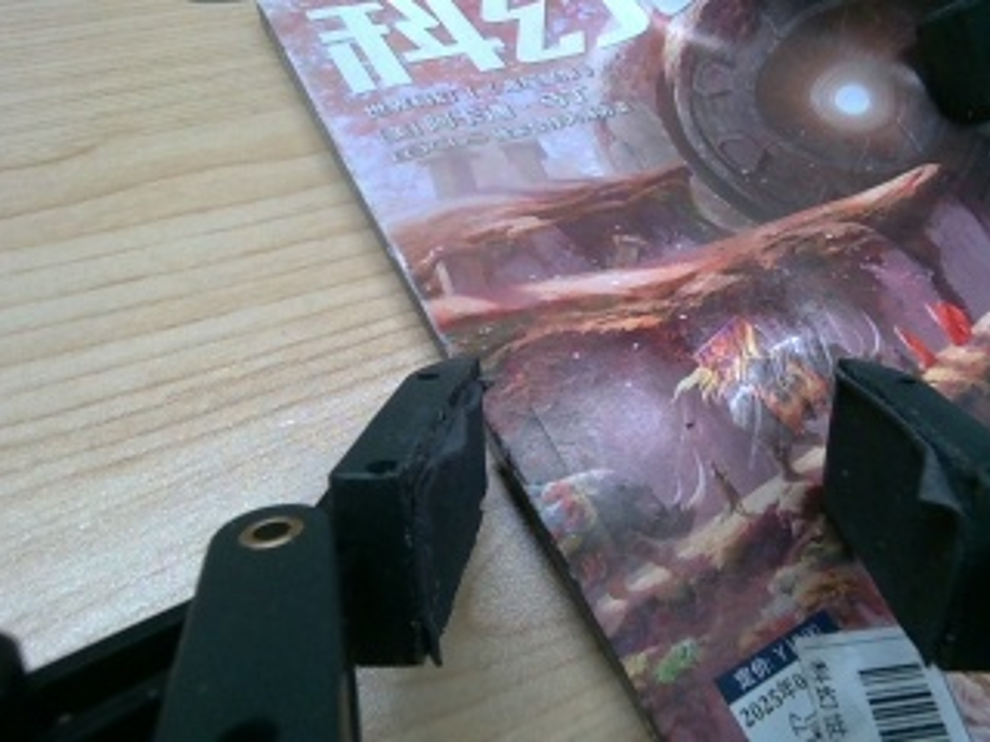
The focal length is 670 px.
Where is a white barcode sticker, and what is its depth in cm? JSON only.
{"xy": [880, 697], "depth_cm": 7.9}
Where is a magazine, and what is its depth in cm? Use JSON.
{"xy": [688, 208], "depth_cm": 14.2}
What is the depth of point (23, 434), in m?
0.105
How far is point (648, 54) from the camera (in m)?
0.174
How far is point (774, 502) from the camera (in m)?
0.095
